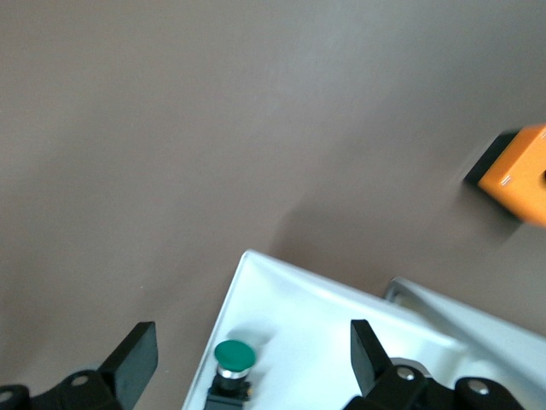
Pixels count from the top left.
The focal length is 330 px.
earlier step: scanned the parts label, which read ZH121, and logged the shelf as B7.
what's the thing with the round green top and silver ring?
it looks like a push button switch.
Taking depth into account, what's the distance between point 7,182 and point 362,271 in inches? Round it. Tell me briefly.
About 17 inches apart.
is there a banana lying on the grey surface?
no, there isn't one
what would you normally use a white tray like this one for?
it's normally used for holding and carrying small items.
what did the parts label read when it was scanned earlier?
the parts label read ZH121.
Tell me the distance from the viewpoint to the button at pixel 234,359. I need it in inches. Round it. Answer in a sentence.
I'd estimate 11 inches.
